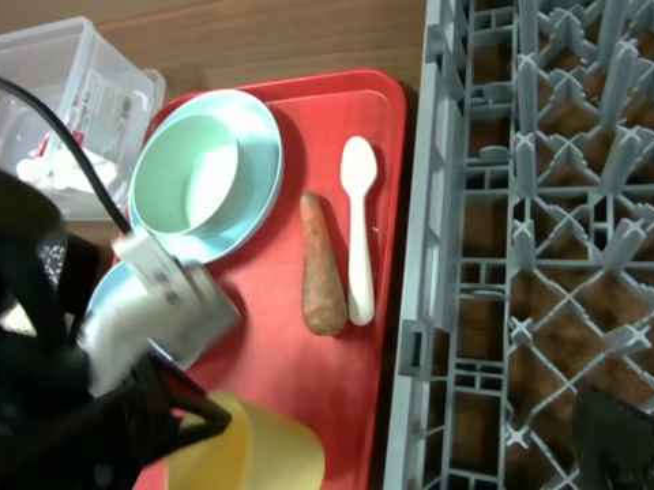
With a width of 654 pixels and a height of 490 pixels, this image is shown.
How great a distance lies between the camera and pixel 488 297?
304 millimetres

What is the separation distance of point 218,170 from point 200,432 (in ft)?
0.90

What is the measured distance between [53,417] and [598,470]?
0.22 meters

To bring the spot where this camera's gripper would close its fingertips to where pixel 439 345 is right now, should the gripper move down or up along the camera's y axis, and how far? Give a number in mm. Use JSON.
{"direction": "down", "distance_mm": 36}

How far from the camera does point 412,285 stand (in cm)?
24.0

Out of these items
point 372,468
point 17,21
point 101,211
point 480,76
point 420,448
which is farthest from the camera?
point 17,21

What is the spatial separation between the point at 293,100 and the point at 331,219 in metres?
0.14

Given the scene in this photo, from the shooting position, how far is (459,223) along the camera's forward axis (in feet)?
1.05

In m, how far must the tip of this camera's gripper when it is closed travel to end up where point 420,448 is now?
0.17

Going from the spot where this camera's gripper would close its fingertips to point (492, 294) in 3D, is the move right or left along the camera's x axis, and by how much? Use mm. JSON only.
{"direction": "right", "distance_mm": 108}

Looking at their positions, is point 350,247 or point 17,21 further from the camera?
point 17,21

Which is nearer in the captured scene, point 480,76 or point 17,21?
point 480,76

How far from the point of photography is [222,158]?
460 mm

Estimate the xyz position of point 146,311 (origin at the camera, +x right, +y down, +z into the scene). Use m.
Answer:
(-0.095, 0.035, 0.241)

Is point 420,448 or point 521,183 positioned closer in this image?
point 420,448

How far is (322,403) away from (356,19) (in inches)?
14.34

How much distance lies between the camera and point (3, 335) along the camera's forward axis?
0.644 feet

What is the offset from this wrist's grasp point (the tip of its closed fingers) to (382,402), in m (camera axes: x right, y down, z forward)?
(0.034, 0.083, 0.233)

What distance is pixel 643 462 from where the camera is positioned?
0.225ft

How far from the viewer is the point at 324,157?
1.341 ft

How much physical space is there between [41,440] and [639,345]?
23.0 cm

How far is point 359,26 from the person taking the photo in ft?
1.43

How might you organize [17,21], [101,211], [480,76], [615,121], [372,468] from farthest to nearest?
[17,21]
[101,211]
[480,76]
[372,468]
[615,121]

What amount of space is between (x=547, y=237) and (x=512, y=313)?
0.191ft

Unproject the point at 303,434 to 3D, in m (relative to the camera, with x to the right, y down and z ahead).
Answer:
(-0.016, 0.134, 0.313)

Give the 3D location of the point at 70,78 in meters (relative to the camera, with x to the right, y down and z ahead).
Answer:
(-0.245, -0.160, 0.439)

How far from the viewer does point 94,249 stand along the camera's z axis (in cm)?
50.6
